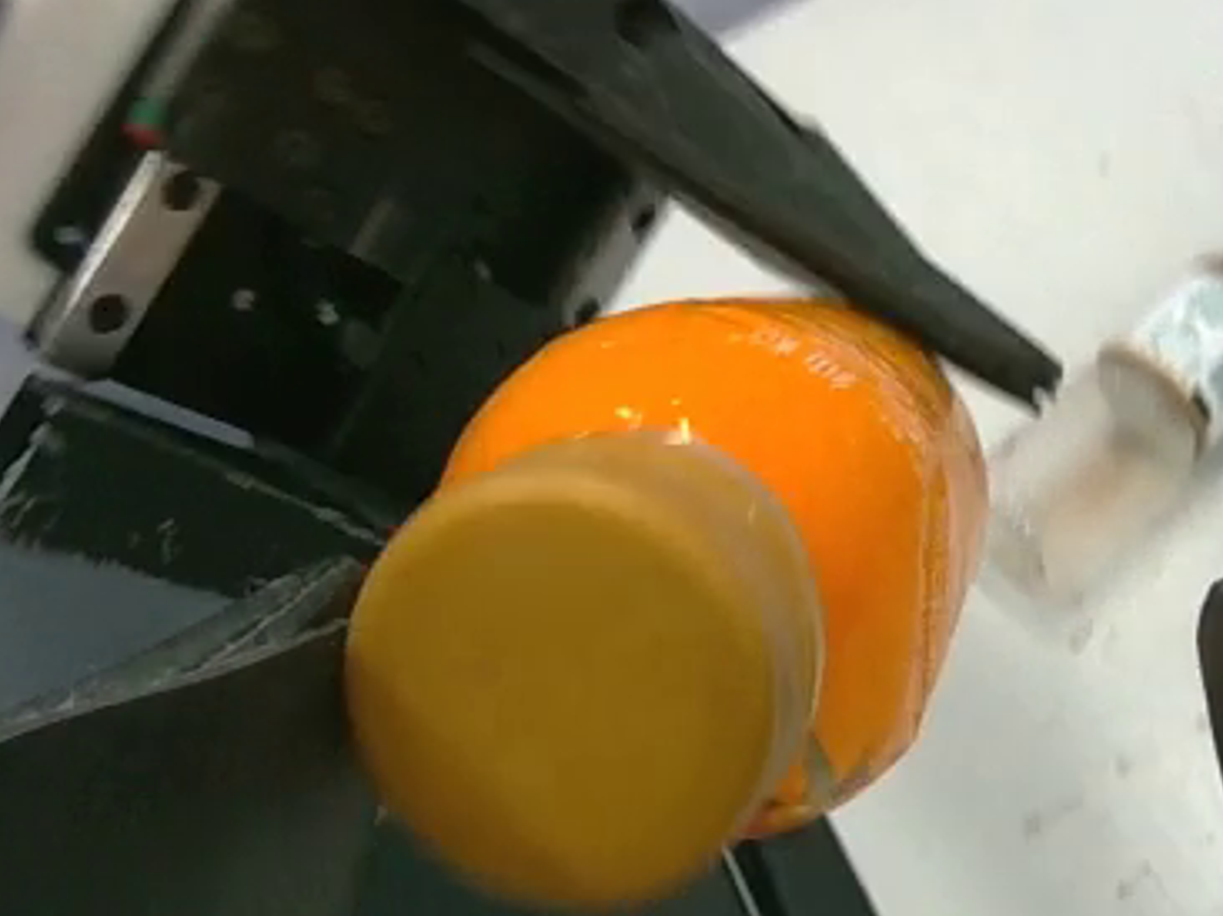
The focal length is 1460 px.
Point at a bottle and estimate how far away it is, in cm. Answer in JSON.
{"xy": [1094, 469], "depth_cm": 53.1}
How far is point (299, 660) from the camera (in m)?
0.119
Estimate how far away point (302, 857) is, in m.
0.120
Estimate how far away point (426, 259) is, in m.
0.223
